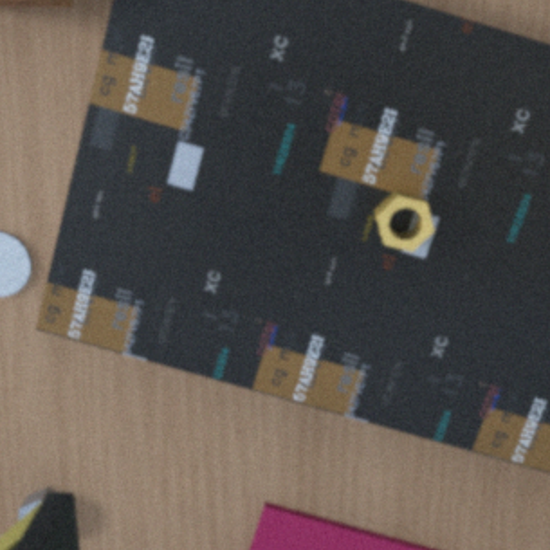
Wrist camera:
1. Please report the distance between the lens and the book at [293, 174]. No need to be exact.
219 millimeters
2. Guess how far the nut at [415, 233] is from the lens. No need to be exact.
217 millimeters
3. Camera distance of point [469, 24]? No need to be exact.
202 millimeters
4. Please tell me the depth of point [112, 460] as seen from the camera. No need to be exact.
279 millimeters
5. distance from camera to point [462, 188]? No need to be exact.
218 millimeters
